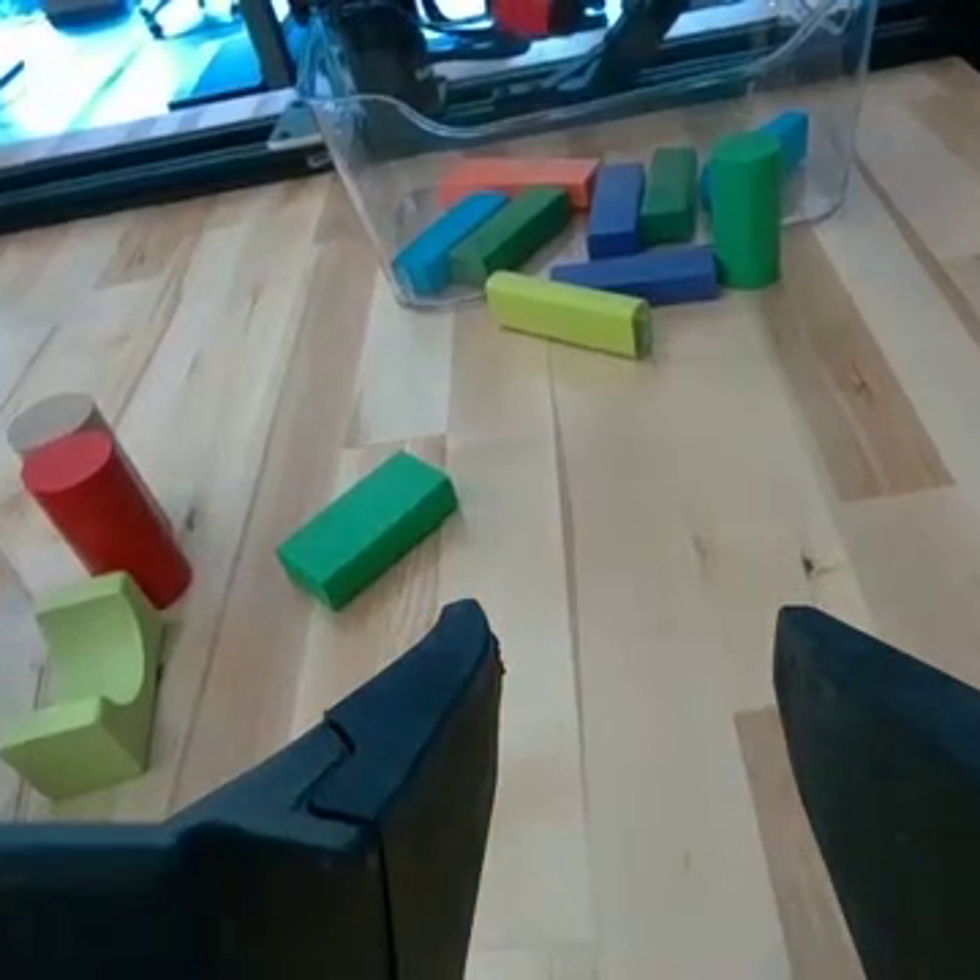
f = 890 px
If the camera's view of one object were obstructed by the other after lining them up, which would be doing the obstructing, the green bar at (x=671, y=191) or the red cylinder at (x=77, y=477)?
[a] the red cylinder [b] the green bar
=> [a] the red cylinder
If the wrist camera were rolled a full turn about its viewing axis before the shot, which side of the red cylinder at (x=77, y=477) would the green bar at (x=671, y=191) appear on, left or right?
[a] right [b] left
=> [a] right
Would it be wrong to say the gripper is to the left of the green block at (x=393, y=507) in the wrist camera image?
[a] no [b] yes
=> [b] yes
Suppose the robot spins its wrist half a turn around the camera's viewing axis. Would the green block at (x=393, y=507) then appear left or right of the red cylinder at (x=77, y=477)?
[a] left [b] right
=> [a] left
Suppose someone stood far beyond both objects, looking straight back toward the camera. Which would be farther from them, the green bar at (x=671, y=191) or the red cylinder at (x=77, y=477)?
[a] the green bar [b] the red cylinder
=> [b] the red cylinder
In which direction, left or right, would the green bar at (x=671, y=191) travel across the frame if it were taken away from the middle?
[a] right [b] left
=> [a] right
